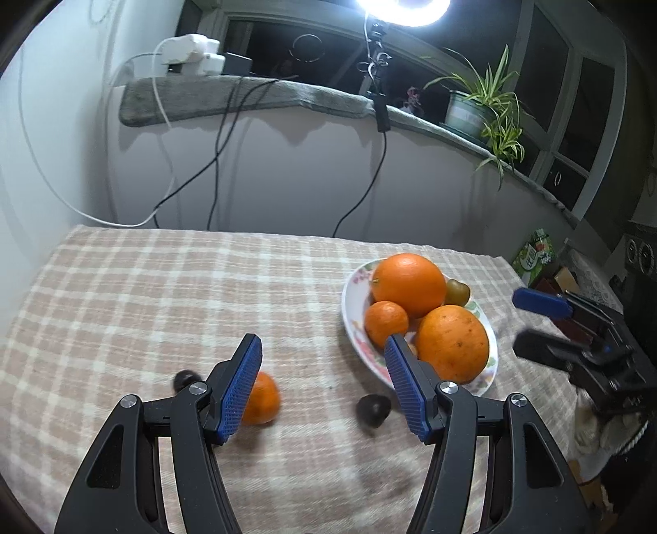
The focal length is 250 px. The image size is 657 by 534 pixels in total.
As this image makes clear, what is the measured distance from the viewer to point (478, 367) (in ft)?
0.56

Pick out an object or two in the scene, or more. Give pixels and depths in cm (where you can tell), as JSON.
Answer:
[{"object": "grey window ledge", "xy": [246, 98]}, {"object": "plate", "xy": [352, 311], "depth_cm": 21.7}, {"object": "loose mandarin", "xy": [263, 398], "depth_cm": 13.9}, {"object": "checked-cloth worktop", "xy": [164, 287], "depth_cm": 21.2}]

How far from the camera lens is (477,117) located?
0.43 m

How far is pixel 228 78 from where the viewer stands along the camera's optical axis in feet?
0.92

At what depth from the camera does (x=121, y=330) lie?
16.4 centimetres

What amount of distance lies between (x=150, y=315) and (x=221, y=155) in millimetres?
299

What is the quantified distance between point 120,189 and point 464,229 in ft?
2.64

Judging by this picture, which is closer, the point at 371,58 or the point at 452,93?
the point at 371,58

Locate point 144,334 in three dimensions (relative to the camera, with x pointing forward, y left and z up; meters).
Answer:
(0.171, 0.152, -0.053)

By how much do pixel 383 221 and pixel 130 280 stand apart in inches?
18.92

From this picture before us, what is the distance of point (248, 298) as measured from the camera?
9.18 inches

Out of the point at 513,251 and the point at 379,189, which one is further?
the point at 513,251

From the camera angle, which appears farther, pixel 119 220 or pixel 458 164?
pixel 458 164

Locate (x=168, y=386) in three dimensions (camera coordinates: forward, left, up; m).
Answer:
(0.149, 0.115, -0.085)

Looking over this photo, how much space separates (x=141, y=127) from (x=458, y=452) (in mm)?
506

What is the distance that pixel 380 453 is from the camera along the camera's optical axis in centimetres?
14.8

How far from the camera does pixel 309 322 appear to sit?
0.23 metres

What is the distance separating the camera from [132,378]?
0.14 meters
